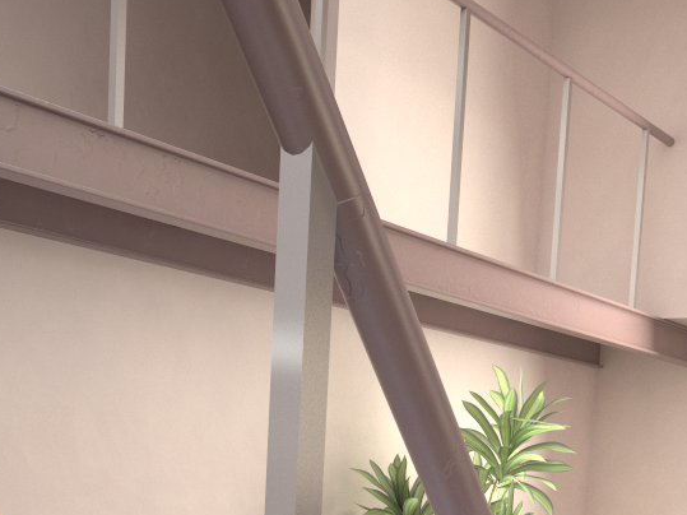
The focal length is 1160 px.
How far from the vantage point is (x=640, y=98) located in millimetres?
6835

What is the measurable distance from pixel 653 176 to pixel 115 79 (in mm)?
3870

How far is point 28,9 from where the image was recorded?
656cm

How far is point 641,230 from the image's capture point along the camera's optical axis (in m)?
6.33

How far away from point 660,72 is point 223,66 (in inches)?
102

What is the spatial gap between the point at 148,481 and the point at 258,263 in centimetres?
106

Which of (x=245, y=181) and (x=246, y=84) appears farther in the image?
(x=246, y=84)

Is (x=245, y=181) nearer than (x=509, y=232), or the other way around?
(x=245, y=181)

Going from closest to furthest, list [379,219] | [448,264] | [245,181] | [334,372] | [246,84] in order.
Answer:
[379,219]
[245,181]
[448,264]
[334,372]
[246,84]

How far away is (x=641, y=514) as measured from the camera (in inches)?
277

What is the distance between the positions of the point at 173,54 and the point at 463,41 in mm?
2690

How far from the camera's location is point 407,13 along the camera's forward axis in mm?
6143

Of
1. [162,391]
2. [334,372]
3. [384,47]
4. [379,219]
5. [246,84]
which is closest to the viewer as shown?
[379,219]

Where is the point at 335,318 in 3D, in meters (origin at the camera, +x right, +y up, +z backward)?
(-0.04, -0.27, -5.42)

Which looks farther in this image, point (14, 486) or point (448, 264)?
point (448, 264)

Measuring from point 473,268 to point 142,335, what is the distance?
4.66ft

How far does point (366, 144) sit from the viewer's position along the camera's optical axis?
19.1 ft

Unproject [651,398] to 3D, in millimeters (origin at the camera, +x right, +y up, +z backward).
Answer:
(1912, -830, -7143)

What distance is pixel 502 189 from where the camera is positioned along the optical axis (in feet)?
22.2

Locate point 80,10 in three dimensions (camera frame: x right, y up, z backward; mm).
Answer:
(-1353, 1214, -6821)

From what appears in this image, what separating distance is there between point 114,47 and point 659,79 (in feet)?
13.0

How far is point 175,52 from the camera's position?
7.32 meters

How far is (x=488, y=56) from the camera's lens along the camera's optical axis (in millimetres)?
6711
